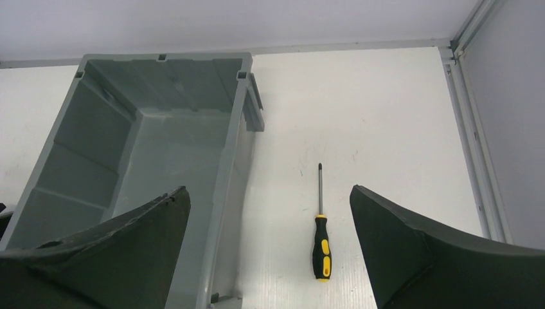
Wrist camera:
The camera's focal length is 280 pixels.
The left-right offset of the thin shaft at (321, 199) with respect to the end effector is 8.5 cm right.
The axial distance from the jaws to the thin shaft at (321, 199) is 16.9 cm.
To reach the black-and-yellow handle at (321, 252), the hand has to go right.
